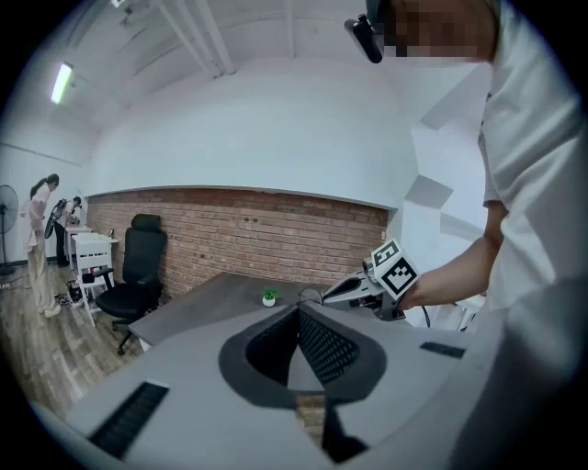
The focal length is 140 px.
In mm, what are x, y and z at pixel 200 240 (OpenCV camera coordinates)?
(-821, 40, 1084)

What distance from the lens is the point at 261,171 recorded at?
906 mm

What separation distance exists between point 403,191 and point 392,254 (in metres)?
0.941

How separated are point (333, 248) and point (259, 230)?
0.586m

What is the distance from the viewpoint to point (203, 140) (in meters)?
0.916

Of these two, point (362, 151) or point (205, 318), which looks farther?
point (362, 151)

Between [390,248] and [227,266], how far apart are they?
1152mm

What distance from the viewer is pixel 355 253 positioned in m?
1.041

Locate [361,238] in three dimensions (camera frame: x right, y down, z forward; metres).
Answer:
(0.532, 0.021, 1.036)

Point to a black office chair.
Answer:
(139, 275)

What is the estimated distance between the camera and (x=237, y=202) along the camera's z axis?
3.480 ft

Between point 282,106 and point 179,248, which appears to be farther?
point 179,248

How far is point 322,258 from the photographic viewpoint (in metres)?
1.052

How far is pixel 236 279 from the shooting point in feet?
3.109

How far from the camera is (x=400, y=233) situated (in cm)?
85.0

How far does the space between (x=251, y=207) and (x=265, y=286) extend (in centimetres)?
61.4

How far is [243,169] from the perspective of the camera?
91.0 centimetres

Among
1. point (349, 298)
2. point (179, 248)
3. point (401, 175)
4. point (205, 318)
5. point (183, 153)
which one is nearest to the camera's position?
point (349, 298)
